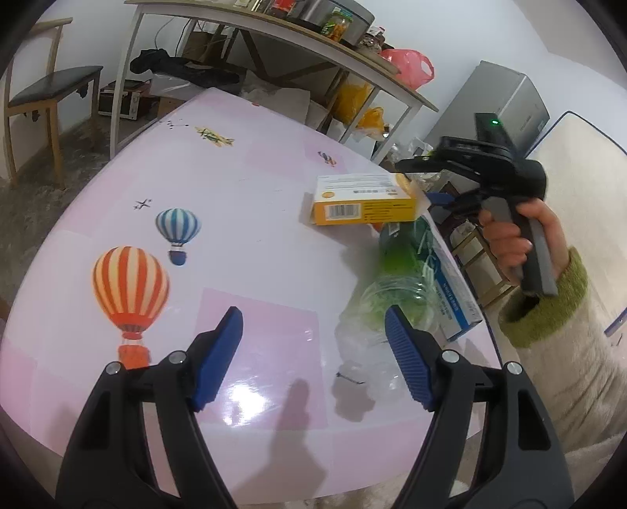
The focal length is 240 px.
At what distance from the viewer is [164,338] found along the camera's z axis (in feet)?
0.400

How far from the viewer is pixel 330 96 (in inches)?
53.55

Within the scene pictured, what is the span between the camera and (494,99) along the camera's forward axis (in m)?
1.208

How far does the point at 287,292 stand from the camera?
19.7cm

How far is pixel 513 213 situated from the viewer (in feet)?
0.600

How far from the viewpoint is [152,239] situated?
0.527 feet

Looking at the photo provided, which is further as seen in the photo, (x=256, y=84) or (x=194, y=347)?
(x=256, y=84)

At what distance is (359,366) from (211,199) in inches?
8.23

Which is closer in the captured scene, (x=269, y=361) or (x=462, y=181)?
(x=269, y=361)

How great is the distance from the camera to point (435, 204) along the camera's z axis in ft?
0.941

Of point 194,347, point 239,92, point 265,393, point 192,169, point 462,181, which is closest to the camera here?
point 194,347

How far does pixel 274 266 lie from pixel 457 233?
1914 mm

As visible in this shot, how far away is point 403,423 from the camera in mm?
154

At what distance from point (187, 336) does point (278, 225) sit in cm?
14.8

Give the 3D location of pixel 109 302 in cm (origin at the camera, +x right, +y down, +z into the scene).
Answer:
(-13.3, 3.5, 11.2)

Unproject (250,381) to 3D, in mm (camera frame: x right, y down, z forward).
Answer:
(-40, 84, 133)

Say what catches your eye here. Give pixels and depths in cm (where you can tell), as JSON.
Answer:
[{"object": "round table", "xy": [255, 243], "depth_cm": 21.5}, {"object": "pale upright panel", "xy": [579, 188]}, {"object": "blue-and-white box", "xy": [450, 289], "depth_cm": 26.1}, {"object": "long white shelf table", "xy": [277, 29]}, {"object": "wooden chair", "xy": [51, 102]}, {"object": "green label", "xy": [399, 262], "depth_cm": 20.8}]

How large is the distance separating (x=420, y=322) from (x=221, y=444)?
16.7cm
